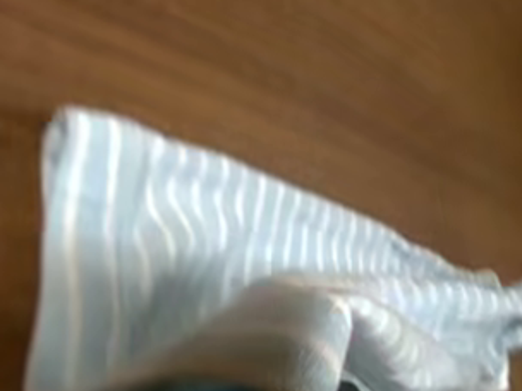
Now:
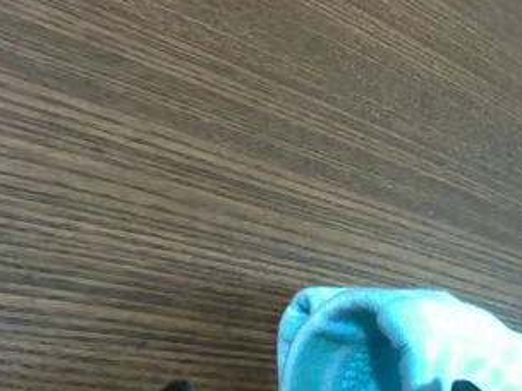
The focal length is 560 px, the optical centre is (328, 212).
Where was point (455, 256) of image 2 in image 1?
[234, 100]
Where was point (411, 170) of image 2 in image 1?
[200, 27]
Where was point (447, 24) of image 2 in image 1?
out of view
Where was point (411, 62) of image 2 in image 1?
out of view
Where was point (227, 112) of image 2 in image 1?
out of view
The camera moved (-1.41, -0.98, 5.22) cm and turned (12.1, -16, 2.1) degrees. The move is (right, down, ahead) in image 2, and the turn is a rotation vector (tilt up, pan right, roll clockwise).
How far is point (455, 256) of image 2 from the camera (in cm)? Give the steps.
Match in image 1: (234, 100)
Lens distortion: small
Without the rotation = (234, 100) rotated by (-12.1, 16, -2.1) degrees = (391, 221)
Parallax in x = 391 − 455 = -64 px
Pixels from centre = 391 − 328 = 63 px
Depth = (focal length × move right − pixels from centre × move ahead) ÷ parallax = (560 × (-1.41) − 63 × 5.22) ÷ (-64) = (-789.6 − 328.86) ÷ (-64) = -1118.46 ÷ (-64) = 17.5 cm
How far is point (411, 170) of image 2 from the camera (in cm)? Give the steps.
Match in image 1: (200, 27)
Lens distortion: small
Without the rotation = (200, 27) rotated by (-12.1, 16, -2.1) degrees = (357, 156)
Parallax in x = 357 − 411 = -54 px
Pixels from centre = 357 − 328 = 29 px
Depth = (focal length × move right − pixels from centre × move ahead) ÷ parallax = (560 × (-1.41) − 29 × 5.22) ÷ (-54) = (-789.6 − 151.38) ÷ (-54) = -940.98 ÷ (-54) = 17.4 cm
